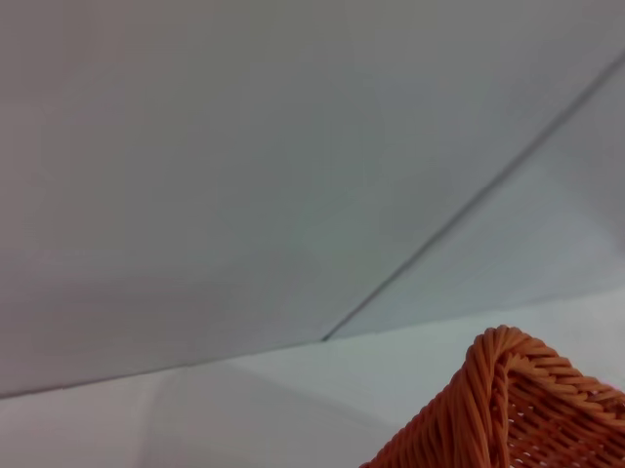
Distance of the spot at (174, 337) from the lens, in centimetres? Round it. About 31 centimetres
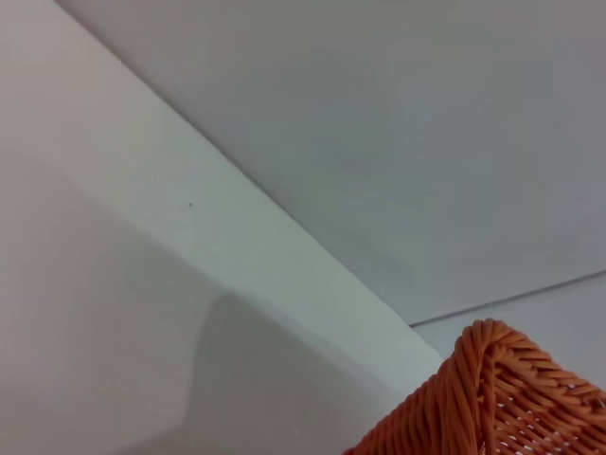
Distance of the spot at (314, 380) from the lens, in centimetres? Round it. About 32 centimetres
